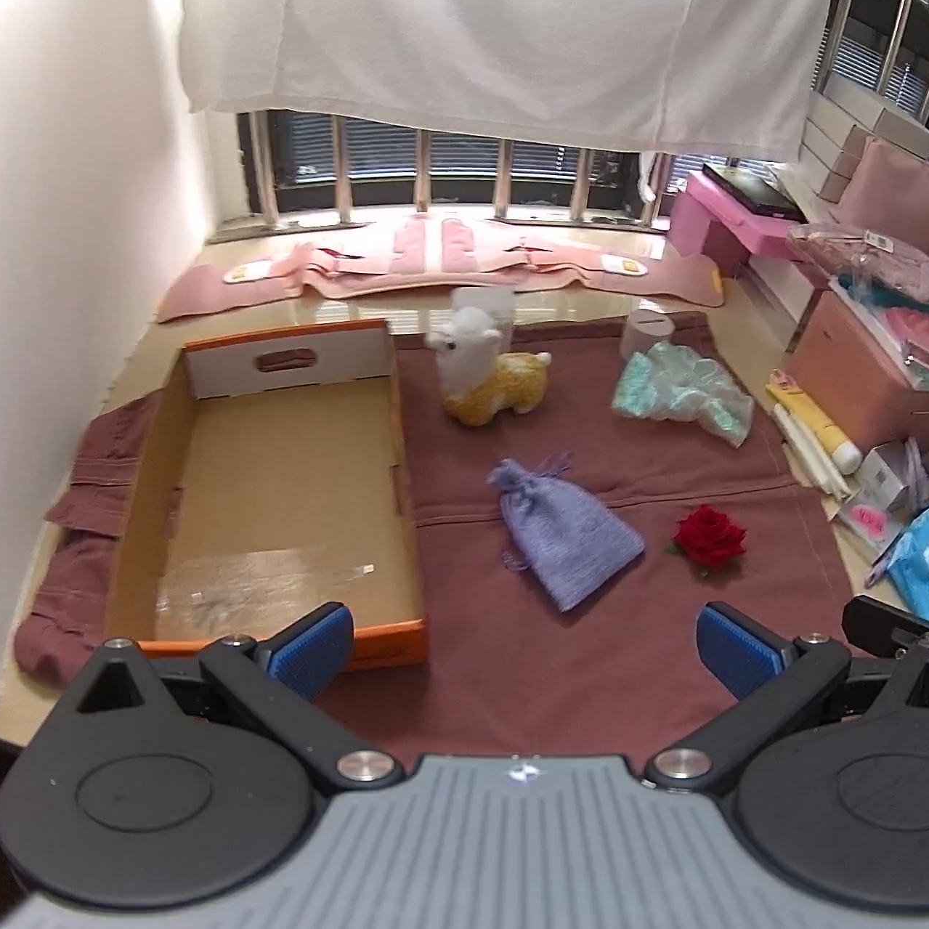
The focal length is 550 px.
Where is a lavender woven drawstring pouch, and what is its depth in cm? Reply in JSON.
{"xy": [568, 537], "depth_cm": 41.9}
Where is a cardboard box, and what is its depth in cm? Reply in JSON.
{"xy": [858, 101], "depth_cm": 58.9}
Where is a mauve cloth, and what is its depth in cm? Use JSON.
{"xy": [516, 675], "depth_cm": 37.1}
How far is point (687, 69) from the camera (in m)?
0.617
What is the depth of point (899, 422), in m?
0.500
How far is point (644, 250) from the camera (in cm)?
83.8
